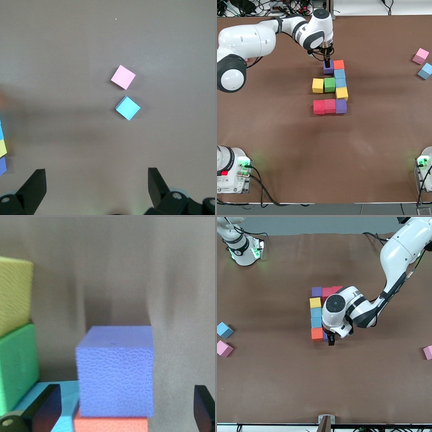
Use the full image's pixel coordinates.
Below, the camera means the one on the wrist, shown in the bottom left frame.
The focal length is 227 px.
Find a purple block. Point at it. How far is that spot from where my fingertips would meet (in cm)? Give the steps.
Where the fingertips would meet: at (127, 398), depth: about 16.4 cm
Purple block: at (115, 371), depth: about 16.2 cm
Ahead = object depth - fingertip depth = 16.2 - 16.4 = -0.2 cm
Right of the fingertips: about -0.8 cm
Down from the fingertips: about -2.0 cm
Straight-line distance = sqrt(ahead^2 + right^2 + down^2) = sqrt((-0.2)^2 + (-0.8)^2 + (-2.0)^2) = 2.2 cm
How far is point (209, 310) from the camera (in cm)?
22.3
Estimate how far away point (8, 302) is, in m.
0.185
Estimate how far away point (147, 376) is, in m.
0.162
